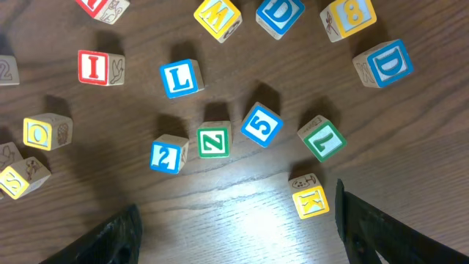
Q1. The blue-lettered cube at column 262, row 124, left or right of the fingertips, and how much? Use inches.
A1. Right by 1.1 in.

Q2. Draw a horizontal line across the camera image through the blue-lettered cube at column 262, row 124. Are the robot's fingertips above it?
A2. No.

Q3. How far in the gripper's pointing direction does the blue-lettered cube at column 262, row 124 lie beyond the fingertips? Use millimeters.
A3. ~130 mm.

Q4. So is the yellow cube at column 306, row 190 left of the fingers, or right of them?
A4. Right.

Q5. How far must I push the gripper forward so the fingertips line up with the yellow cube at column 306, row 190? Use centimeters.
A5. ~11.4 cm.

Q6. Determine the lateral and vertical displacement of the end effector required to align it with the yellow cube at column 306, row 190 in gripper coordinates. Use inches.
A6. Right by 2.8 in / down by 3.0 in.

